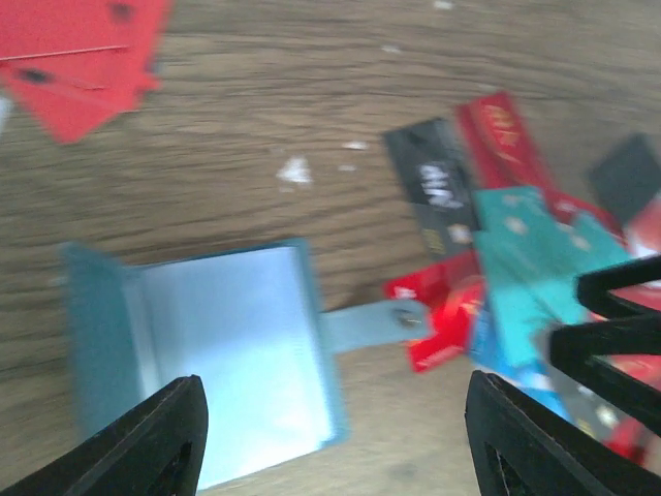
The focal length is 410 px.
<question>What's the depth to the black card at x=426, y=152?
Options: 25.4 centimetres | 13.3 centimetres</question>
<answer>25.4 centimetres</answer>
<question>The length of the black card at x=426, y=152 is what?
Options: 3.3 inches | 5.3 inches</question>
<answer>3.3 inches</answer>
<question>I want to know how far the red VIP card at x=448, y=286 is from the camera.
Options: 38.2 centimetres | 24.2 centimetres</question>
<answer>24.2 centimetres</answer>
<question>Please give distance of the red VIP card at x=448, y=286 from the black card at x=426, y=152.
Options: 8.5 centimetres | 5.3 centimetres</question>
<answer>8.5 centimetres</answer>
